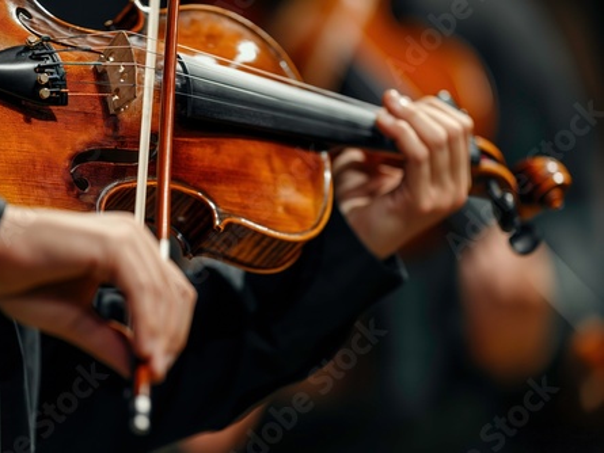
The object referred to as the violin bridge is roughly 4 cm long.
